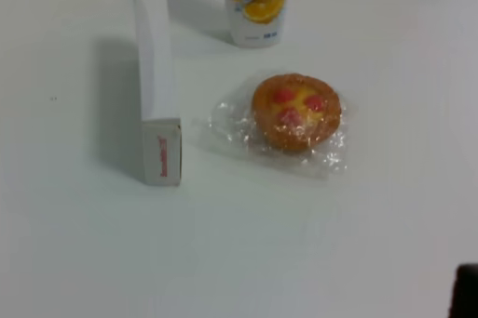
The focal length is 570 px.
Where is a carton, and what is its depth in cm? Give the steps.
Pixel: (156, 82)
Edge pixels: (140, 89), (175, 87)
Size in the image = √((175 - 140)² + (89 - 87)²) = 35 px
Actual size ≈ 2.6 cm
Depth = focal length · actual size / size in the image = 570 · 2.6 / 35 = 42.3 cm
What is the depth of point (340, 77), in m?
0.52
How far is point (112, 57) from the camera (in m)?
0.54
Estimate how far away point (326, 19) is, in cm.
57.8
